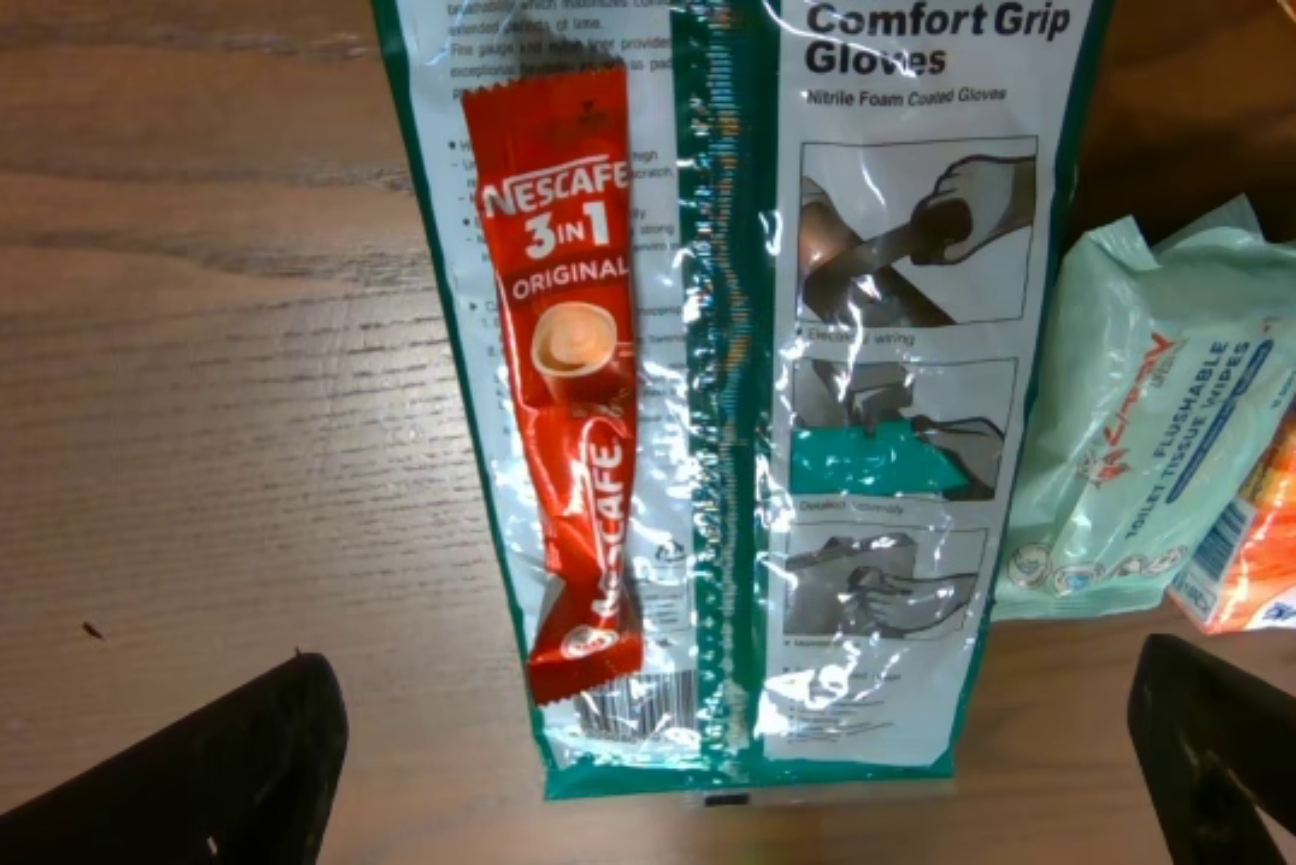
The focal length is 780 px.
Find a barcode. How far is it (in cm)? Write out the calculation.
Position in the image: (639, 707)
Endpoints: (579, 714), (694, 702)
Size in the image = sqrt((694 - 579)^2 + (714 - 702)^2) = 116 px
True size: about 3.5 cm
Distance from the camera = focal length * true size / size in the image = 780 * 3.5 / 116 = 23.5 cm
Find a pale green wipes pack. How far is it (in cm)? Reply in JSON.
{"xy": [1191, 319], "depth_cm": 16.8}
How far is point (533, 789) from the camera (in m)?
0.28
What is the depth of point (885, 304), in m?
0.17
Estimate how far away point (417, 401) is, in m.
0.19
